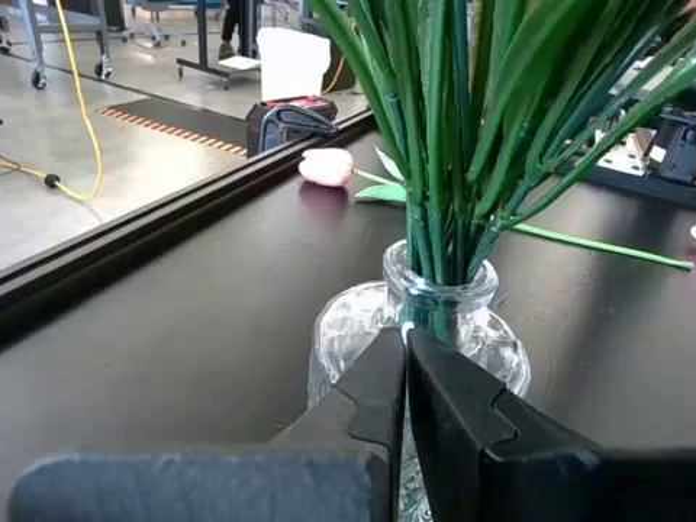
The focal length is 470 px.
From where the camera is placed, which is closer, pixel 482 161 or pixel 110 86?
pixel 482 161

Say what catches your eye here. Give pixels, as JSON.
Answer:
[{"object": "clear glass vase", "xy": [347, 341]}]

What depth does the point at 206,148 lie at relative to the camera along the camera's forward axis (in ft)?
9.03

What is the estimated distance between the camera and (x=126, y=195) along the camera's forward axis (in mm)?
2177

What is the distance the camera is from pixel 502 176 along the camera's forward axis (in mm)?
100

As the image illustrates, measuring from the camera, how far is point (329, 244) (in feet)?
1.12

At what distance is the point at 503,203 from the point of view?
106 millimetres

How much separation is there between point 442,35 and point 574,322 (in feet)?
0.83

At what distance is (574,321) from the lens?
294mm

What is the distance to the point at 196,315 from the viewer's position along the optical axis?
0.858ft

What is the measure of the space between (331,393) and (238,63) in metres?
4.40

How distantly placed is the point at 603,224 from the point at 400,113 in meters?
0.40

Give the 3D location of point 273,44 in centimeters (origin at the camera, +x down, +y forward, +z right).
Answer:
(-127.3, 277.5, -43.7)

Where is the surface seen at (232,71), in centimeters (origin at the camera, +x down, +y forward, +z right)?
(-159.6, 399.6, -96.9)

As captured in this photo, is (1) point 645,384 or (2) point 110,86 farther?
(2) point 110,86

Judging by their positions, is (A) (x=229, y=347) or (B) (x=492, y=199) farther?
(A) (x=229, y=347)

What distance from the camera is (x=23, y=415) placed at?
0.648 ft

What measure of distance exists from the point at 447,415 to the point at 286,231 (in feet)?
0.95
